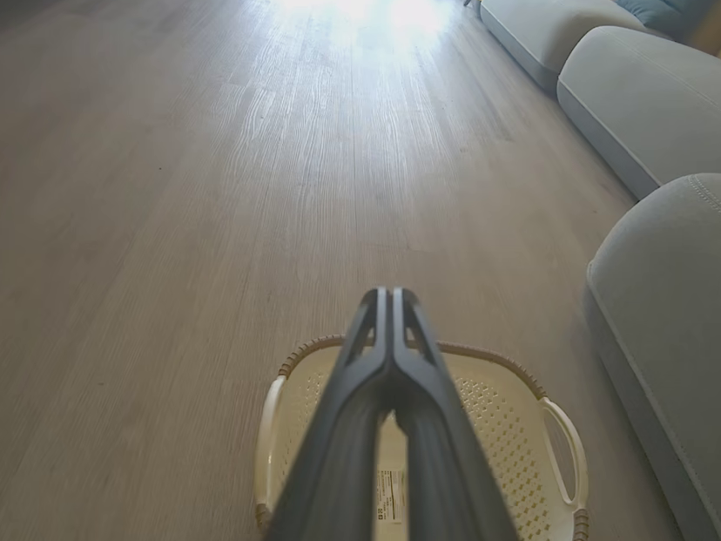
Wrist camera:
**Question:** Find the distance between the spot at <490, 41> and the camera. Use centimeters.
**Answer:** I'd say 201.7 cm.

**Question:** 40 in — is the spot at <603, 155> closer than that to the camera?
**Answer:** no

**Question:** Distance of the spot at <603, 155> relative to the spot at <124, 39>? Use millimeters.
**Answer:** The distance is about 1431 mm.

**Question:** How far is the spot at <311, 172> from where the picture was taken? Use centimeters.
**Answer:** It's roughly 92.6 cm from the lens.

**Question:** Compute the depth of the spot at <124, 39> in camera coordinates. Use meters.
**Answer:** About 1.193 m.

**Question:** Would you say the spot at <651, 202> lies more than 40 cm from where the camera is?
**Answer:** yes

